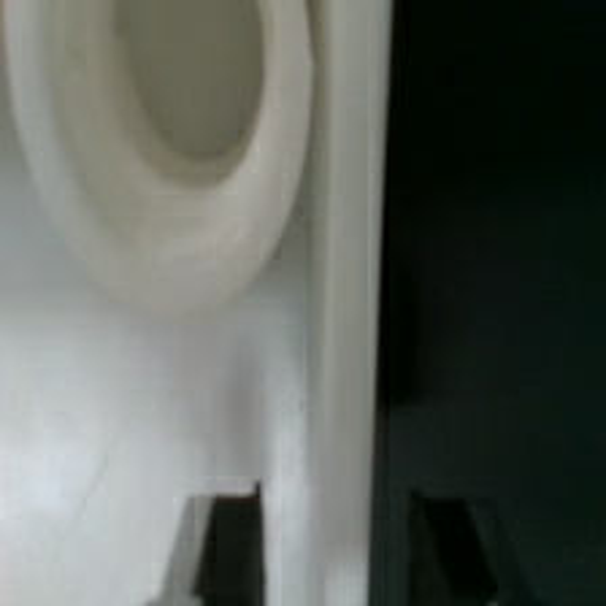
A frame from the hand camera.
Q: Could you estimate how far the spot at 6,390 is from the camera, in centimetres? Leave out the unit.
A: 9.1
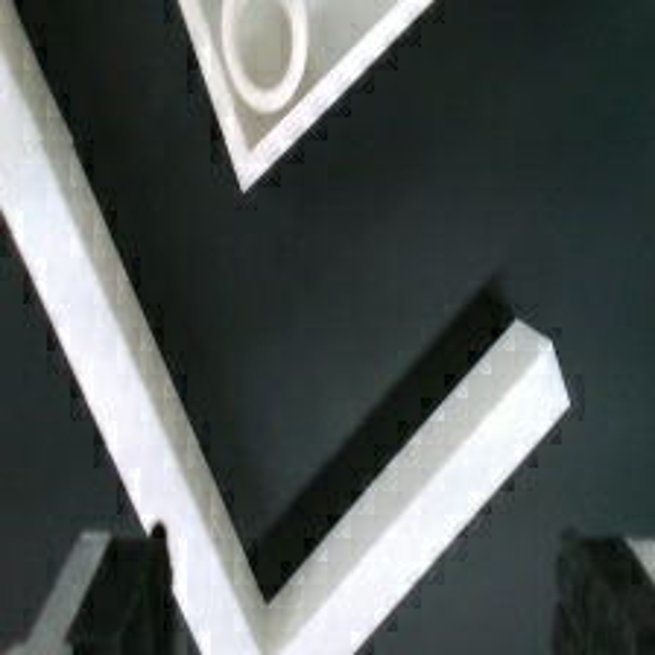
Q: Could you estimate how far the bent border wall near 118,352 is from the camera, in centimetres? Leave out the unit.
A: 18.5
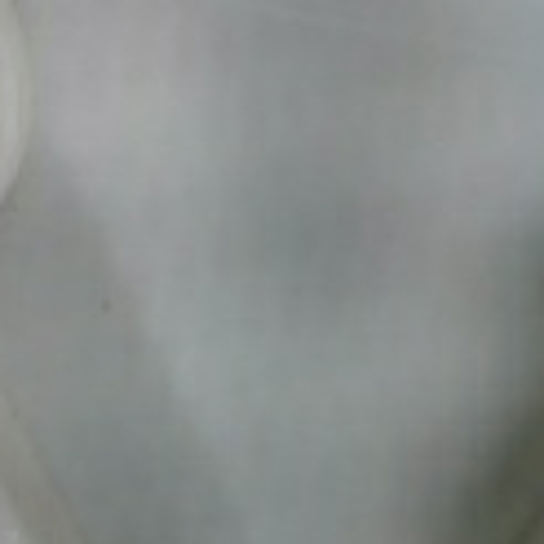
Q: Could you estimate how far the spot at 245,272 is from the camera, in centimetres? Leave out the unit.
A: 16.4
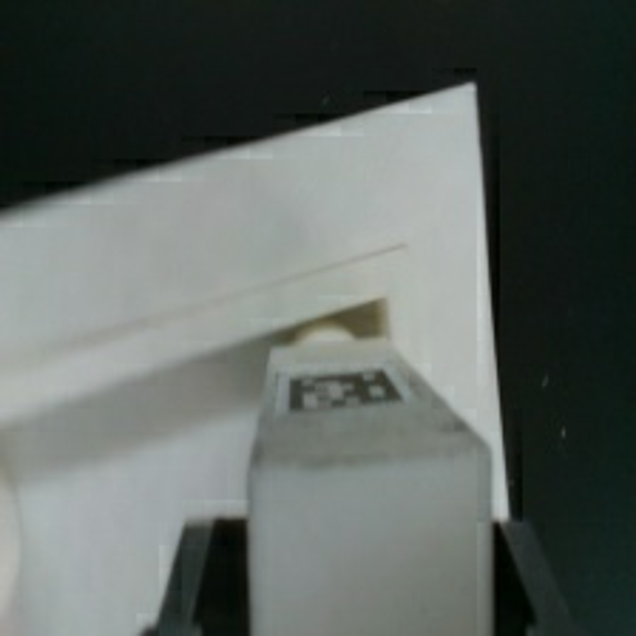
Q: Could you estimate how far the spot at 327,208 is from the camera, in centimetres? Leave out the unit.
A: 11.5
